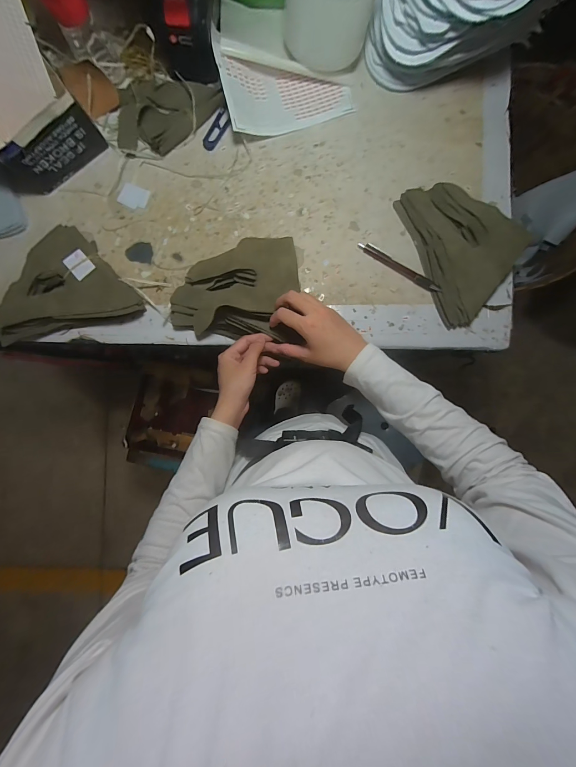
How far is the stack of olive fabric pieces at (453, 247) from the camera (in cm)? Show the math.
Endpoints: (394, 201), (501, 284)
Physical span ≈ 21.2 cm
Span in the image = sqrt((501 - 394)^2 + (284 - 201)^2) = 135 px
Focal length ≈ 310 px
Distance from the camera = focal length * physical span / span in the image = 310 * 21.2 / 135 = 48.7 cm
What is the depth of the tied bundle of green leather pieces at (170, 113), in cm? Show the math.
Endpoints: (119, 102), (224, 102)
Physical span ≈ 16.1 cm
Span in the image = 224 - 119 = 105 px
Distance from the camera = focal length * physical span / span in the image = 310 * 16.1 / 105 = 47.5 cm
